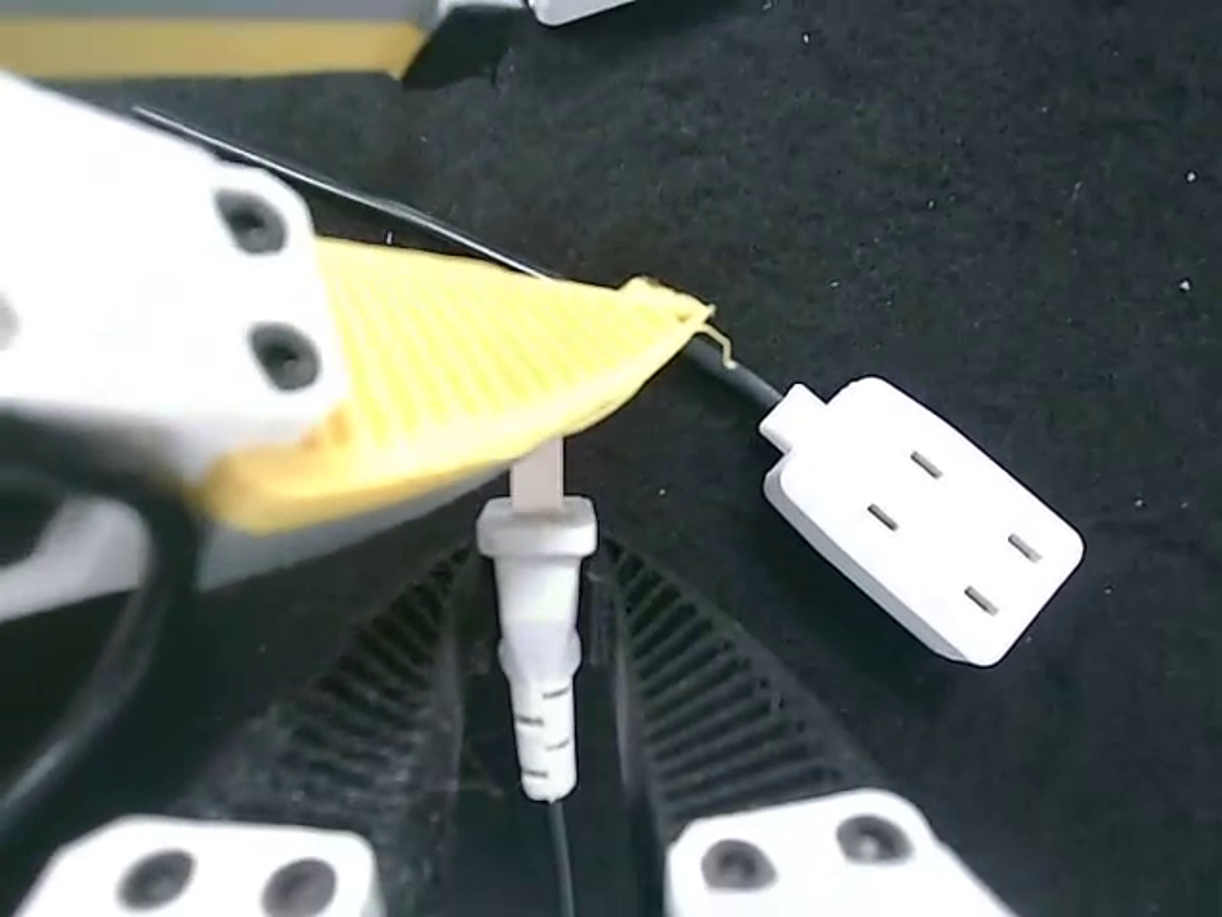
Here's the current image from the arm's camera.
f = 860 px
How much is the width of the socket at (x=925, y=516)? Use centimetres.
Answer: 3.2 cm.
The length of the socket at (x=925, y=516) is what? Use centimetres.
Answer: 5.7 cm.
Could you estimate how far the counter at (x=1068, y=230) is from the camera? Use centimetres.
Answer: 17.6 cm.
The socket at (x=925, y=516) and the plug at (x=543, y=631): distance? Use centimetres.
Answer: 7.4 cm.
